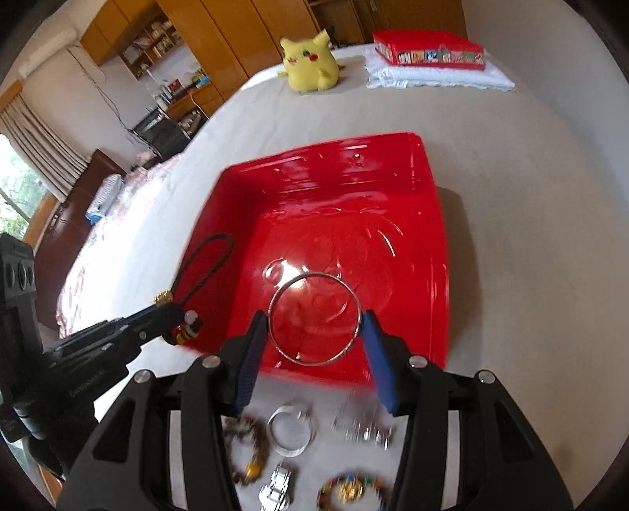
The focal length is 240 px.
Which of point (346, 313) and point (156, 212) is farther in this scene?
point (156, 212)

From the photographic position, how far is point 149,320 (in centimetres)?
12.7

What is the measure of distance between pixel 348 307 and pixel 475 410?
170 millimetres

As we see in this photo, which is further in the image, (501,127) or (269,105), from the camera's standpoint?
(269,105)

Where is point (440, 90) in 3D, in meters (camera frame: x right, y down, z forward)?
(0.251, -0.340, 0.352)

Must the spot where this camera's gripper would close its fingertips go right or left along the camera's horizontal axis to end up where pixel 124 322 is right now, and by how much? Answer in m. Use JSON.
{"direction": "left", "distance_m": 0.133}

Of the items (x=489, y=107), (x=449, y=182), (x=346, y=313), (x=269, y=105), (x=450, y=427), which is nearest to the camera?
(x=450, y=427)

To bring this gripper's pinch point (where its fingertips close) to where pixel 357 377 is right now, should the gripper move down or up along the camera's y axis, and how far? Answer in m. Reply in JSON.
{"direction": "down", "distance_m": 0.064}

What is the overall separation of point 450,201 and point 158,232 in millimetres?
503

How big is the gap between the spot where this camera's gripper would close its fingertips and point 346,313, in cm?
9.3

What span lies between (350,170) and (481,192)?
158 millimetres

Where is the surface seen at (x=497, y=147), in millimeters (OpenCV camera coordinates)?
(258, -157, 242)

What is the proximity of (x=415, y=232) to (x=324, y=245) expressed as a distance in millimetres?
97

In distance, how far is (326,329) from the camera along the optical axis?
0.216m

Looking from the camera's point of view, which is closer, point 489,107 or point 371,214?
point 371,214

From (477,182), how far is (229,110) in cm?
72.5

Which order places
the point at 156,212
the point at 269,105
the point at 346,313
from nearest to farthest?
the point at 346,313 < the point at 156,212 < the point at 269,105

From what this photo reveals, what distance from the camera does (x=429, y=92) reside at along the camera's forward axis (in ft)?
1.162

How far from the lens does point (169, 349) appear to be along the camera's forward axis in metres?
0.267

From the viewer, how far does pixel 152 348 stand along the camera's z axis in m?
0.279

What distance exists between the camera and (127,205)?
1515mm

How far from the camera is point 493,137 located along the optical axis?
0.829 feet

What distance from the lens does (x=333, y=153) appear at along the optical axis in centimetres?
25.3

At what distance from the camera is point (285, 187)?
31.2cm

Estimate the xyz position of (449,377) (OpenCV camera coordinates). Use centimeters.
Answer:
(4.6, 4.1, 6.6)

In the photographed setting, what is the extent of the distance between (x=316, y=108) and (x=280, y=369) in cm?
47.5

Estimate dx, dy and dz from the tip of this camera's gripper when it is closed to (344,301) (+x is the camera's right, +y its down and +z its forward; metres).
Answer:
(0.026, 0.004, 0.094)
